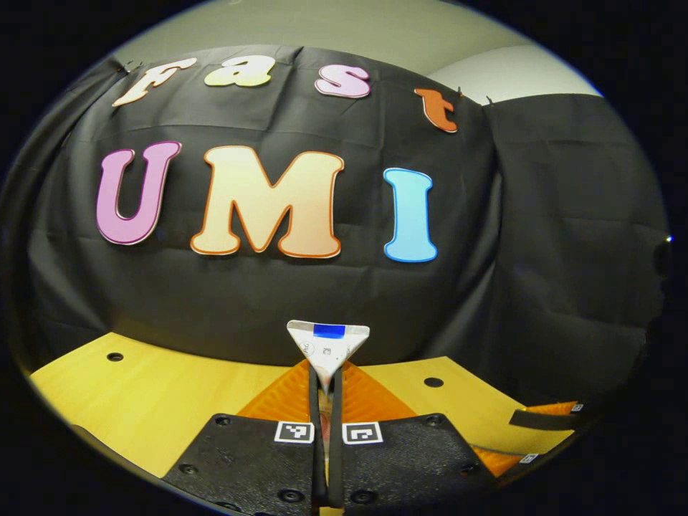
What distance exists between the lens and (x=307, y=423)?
0.065 m

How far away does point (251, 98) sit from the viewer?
45.9 cm

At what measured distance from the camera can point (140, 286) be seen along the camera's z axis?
39.6 cm

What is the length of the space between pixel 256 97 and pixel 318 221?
46.4 centimetres

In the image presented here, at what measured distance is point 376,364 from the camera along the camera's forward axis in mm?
551

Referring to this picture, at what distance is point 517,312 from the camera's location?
53.6 centimetres

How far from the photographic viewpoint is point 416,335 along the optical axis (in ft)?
1.893

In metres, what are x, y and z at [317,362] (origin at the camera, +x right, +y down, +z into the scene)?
(-0.014, 0.068, 0.118)

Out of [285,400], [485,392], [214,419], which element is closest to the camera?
[214,419]

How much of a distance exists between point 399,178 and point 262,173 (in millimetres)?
353

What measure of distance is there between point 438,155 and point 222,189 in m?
0.626

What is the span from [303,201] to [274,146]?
18.5 centimetres

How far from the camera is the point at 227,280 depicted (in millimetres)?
463

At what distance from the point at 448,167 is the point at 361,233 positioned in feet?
1.291

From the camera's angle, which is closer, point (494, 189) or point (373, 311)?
point (373, 311)

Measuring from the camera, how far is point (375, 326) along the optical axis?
545mm

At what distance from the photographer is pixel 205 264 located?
0.447 metres

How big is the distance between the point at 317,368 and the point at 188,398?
0.404 meters

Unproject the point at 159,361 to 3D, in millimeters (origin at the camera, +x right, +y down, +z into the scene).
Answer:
(-450, 289, 370)

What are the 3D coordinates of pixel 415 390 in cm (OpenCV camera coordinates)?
(16.8, 34.0, 42.2)

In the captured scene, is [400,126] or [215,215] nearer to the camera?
[215,215]

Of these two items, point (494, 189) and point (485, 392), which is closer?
point (485, 392)

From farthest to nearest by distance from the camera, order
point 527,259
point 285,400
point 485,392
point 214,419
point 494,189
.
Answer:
point 494,189 > point 527,259 > point 485,392 > point 285,400 > point 214,419
